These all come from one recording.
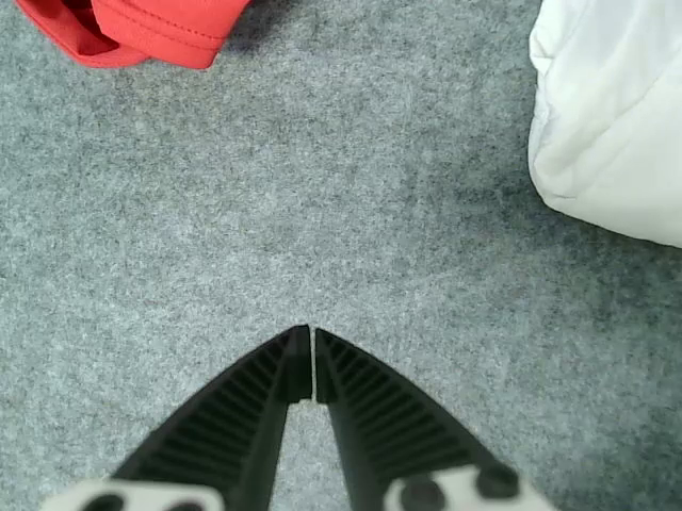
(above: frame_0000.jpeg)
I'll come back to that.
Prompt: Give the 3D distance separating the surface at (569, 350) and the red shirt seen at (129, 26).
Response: 8.8 inches.

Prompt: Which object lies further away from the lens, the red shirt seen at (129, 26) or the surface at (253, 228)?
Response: The surface at (253, 228).

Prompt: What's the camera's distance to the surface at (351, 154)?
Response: 8.7 inches.

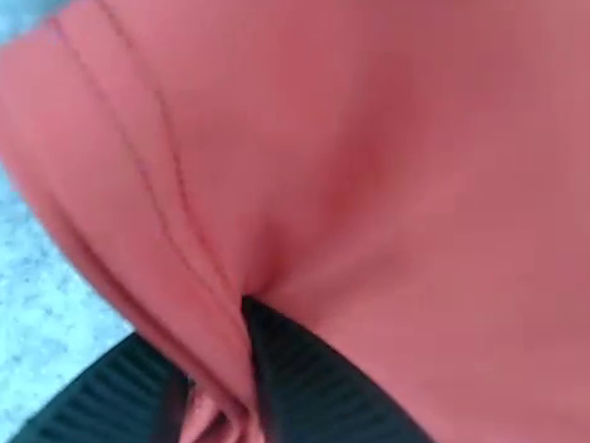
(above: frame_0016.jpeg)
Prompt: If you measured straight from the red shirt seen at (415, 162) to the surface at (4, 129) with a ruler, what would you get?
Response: 3.0 inches.

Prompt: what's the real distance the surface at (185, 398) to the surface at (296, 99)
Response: 2.5 inches.

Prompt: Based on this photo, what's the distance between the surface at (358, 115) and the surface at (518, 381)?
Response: 2.9 inches.

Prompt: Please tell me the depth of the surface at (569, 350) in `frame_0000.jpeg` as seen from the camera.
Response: 8.2 inches.

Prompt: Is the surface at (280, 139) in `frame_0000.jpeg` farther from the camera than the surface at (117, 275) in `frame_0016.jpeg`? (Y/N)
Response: Y.

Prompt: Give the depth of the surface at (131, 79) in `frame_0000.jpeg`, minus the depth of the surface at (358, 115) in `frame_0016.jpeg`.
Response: 5.2 inches.

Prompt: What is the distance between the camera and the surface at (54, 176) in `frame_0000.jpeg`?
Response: 9.9 inches.

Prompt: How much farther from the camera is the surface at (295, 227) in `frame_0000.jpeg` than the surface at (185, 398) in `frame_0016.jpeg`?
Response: 4.5 inches.

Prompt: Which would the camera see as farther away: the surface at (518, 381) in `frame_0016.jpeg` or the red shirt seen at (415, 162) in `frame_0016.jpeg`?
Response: The surface at (518, 381) in `frame_0016.jpeg`.

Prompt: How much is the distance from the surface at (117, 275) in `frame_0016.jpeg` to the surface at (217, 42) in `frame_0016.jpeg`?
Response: 1.8 inches.

